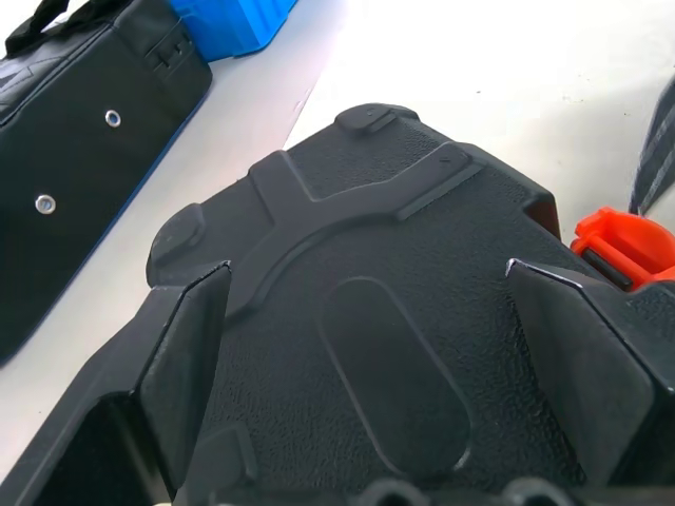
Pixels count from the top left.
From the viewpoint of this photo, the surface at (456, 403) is nine centimetres away.
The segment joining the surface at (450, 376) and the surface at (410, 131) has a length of ten centimetres.
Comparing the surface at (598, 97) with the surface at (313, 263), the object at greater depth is the surface at (598, 97).
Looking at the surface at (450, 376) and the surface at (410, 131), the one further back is the surface at (410, 131).
